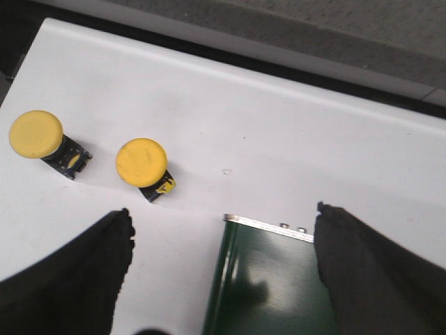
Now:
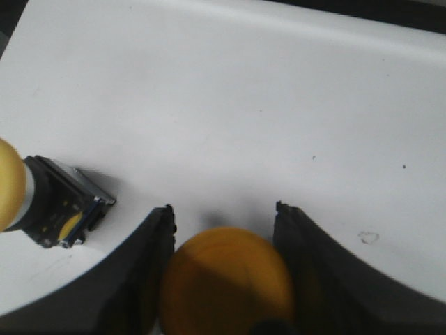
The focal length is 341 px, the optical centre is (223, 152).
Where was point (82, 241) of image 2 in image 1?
[73, 178]
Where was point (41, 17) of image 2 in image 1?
[43, 52]
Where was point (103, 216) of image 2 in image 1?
[85, 164]
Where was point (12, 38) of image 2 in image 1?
[24, 61]
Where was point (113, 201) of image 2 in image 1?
[91, 156]
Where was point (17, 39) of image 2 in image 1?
[27, 64]
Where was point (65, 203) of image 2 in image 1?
[71, 149]
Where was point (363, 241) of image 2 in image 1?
[224, 173]
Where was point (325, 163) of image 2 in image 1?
[207, 136]
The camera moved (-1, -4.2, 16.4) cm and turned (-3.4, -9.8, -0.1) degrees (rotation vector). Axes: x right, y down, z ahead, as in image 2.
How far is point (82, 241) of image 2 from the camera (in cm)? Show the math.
In image 1: (73, 178)
Lens distortion: small
Without the rotation = (73, 178) rotated by (3.4, 9.8, 0.1) degrees = (139, 157)
Parallax in y = 157 - 241 = -84 px
Pixels from centre = 157 - 152 = 5 px
Depth = (focal length · move down - pixels from centre · move ahead) / parallax = (341 · (-4.2) - 5 · 16.4) / (-84) = (-1432.2 - 82) / (-84) = -1514.2 / (-84) = 18.0 cm
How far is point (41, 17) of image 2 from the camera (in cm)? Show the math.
In image 1: (43, 52)
Lens distortion: small
Without the rotation = (43, 52) rotated by (3.4, 9.8, 0.1) degrees = (110, 37)
Parallax in x = 110 - 41 = 69 px
Pixels from centre = 110 - 223 = -113 px
Depth = (focal length · move right - pixels from centre · move ahead) / parallax = (341 · (-1) - (-113) · 16.4) / 69 = (-341 - (-1853.2)) / 69 = 1512.2 / 69 = 21.9 cm
